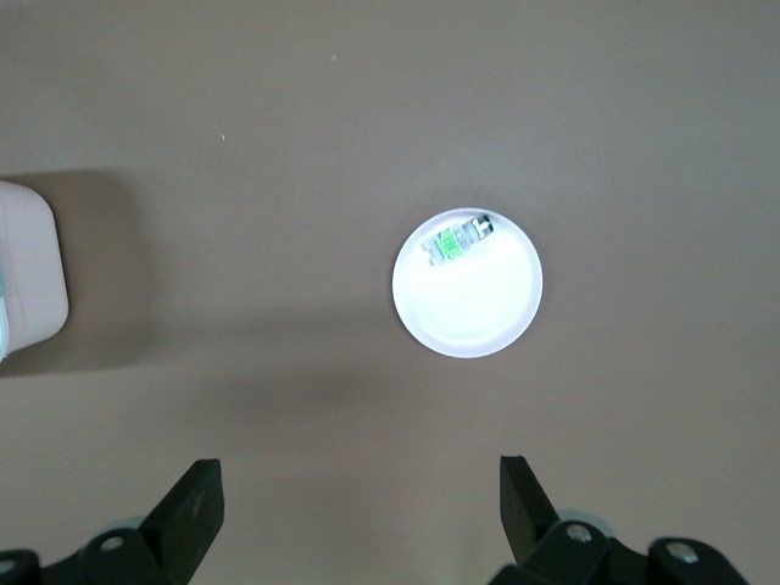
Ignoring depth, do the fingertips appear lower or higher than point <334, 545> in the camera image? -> higher
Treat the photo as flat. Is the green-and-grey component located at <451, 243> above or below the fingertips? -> above
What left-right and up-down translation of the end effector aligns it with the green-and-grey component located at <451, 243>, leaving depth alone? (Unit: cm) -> right: 8.4, up: 7.4
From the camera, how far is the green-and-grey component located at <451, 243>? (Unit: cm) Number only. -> 56.1
